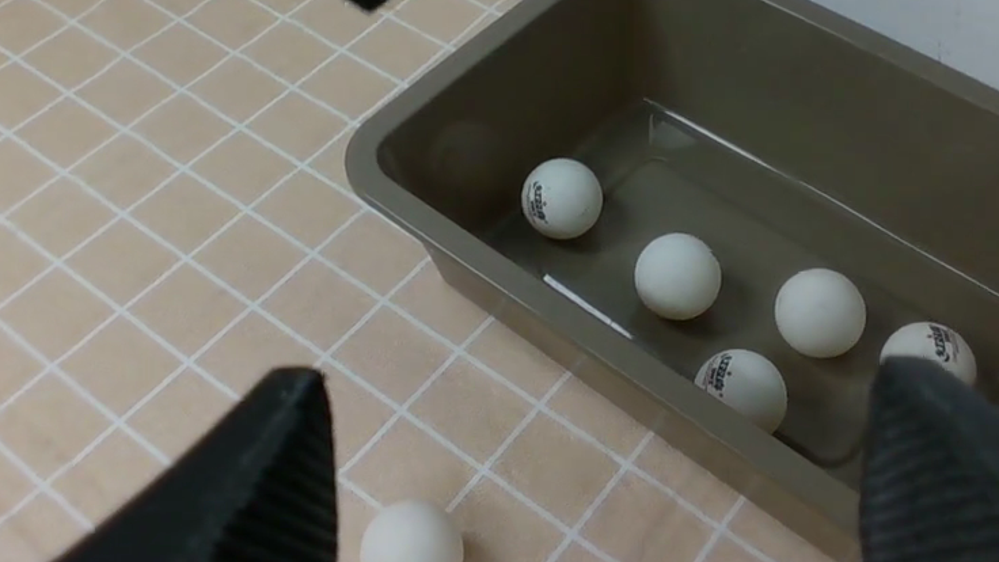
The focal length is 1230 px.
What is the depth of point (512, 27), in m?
0.597
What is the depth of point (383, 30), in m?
0.732
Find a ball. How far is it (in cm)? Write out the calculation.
Pixel: (821, 308)
Edges: (774, 313), (865, 313)
Span in the image = 865 − 774 = 91 px
True span ≈ 3.9 cm
Distance = focal length × true span ÷ span in the image = 1230 × 3.9 ÷ 91 = 52.7 cm
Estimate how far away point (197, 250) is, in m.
0.615
